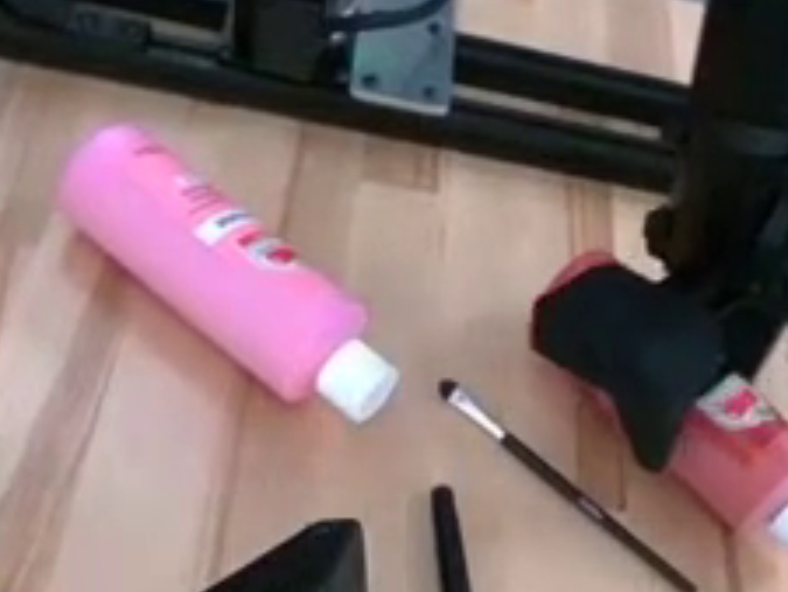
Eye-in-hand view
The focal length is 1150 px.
the white cap @ (355,380) range from camera: 0.46 meters
the pink squeeze bottle @ (225,271) range from camera: 0.46 meters
the pink squeeze bottle @ (225,271) grip opening: 0.05 meters
